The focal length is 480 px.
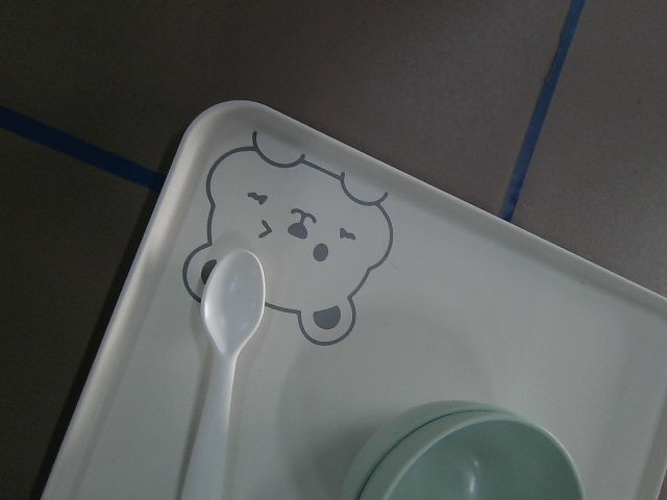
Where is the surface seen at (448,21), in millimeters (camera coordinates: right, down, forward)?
(72, -145, 303)

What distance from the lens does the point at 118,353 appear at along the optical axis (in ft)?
0.816

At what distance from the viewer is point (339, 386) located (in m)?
0.286

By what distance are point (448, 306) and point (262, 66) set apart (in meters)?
0.182

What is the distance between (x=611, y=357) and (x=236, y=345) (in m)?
0.260

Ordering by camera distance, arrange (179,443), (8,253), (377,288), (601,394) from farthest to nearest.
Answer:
1. (601,394)
2. (377,288)
3. (179,443)
4. (8,253)

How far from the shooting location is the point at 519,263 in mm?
318

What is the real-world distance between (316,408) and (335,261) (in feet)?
0.283

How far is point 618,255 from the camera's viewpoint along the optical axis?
0.341 metres

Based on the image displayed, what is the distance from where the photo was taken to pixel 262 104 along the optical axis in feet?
0.876

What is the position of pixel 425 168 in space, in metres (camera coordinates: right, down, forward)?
(0.057, -0.053, 0.301)

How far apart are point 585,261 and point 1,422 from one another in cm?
35.4

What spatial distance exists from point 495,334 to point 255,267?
0.162 metres

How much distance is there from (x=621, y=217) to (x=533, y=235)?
8.0 cm

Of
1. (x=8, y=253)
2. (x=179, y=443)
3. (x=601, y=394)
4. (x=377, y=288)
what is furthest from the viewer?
(x=601, y=394)

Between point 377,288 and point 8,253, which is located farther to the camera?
point 377,288

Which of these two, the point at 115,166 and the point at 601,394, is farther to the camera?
the point at 601,394

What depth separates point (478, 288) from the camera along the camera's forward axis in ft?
1.019

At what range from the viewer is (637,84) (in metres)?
0.343

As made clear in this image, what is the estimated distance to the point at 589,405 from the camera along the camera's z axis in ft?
1.098

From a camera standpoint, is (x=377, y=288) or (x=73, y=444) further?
(x=377, y=288)

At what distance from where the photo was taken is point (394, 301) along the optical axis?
0.968ft

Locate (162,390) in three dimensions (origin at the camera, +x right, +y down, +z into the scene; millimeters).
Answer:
(-92, 73, 259)
